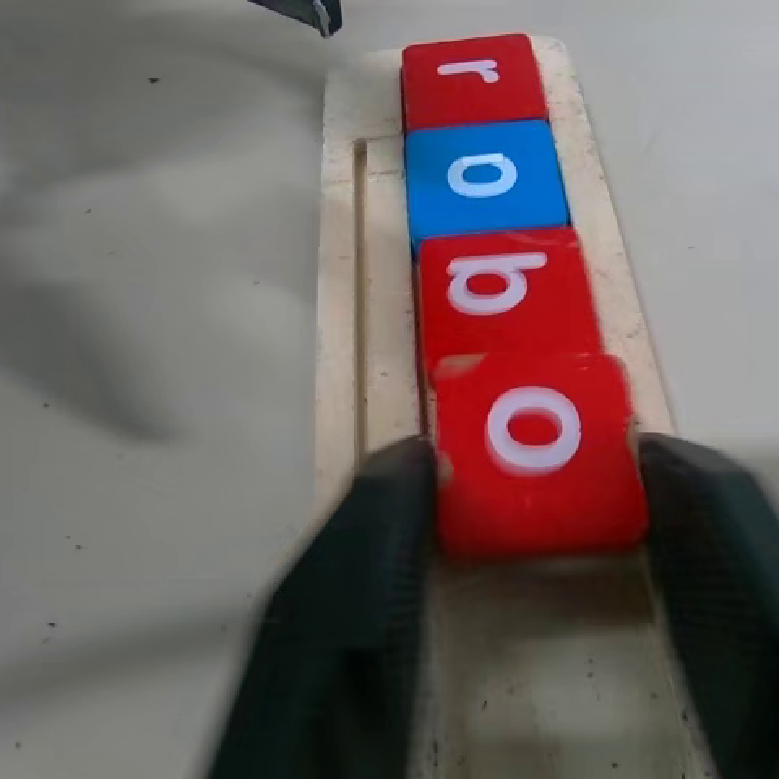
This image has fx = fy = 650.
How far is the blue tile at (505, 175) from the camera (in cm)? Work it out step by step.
Actual size ≈ 3.2 cm
Edge pixels: (408, 190), (559, 167)
Size in the image = √((559 − 408)² + (190 − 167)²) = 153 px
Depth = focal length × actual size ÷ size in the image = 650 × 3.2 ÷ 153 = 13.6 cm
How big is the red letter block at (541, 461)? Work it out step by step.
Actual size ≈ 3.0 cm
Edge pixels: (539, 359), (543, 554)
Size in the image = √((543 − 539)² + (554 − 359)²) = 195 px
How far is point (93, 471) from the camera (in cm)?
11.6
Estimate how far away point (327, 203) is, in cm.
14.4
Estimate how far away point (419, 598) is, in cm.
7.9
